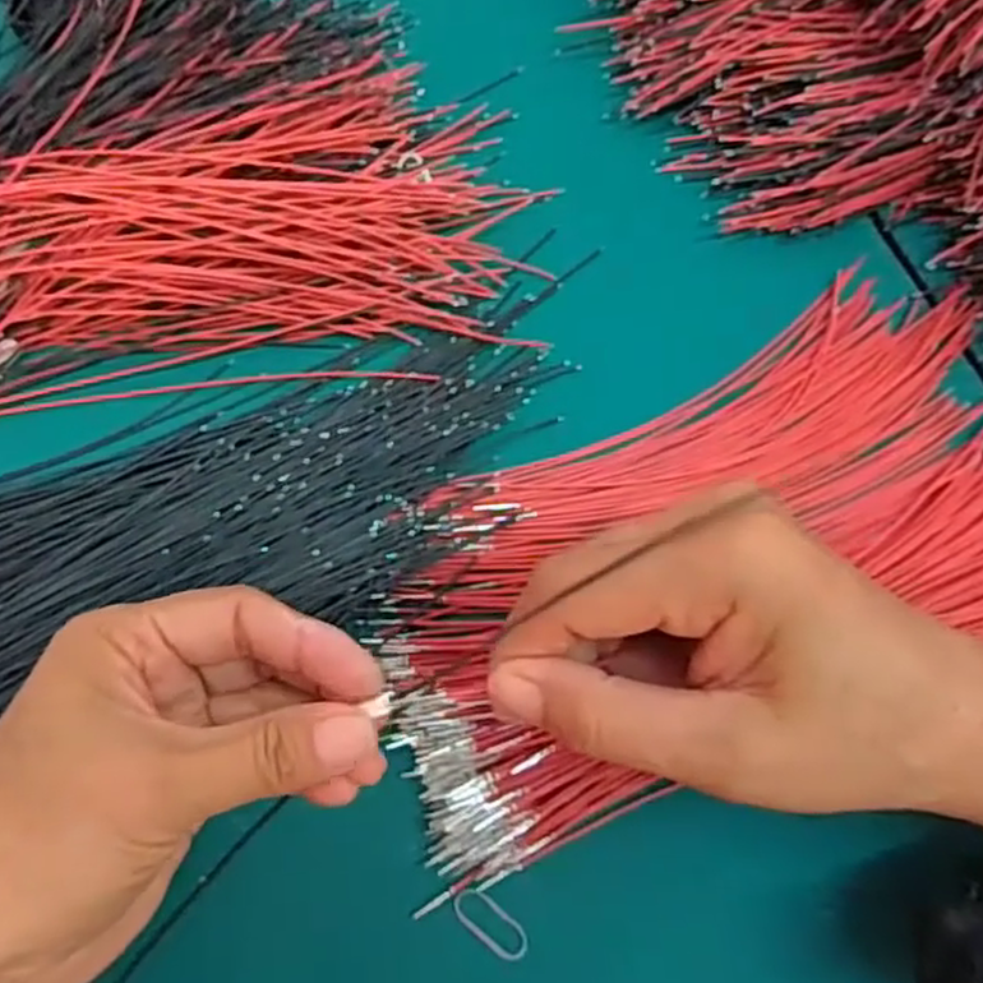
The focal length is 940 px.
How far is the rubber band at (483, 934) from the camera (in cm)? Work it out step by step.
Edge pixels: (457, 893), (522, 960)
True size ≈ 2.8 cm
Size in pixels = √((522 - 457)² + (960 - 893)²) = 93 px
Distance = focal length × true size / size in pixels = 940 × 2.8 / 93 = 28.3 cm
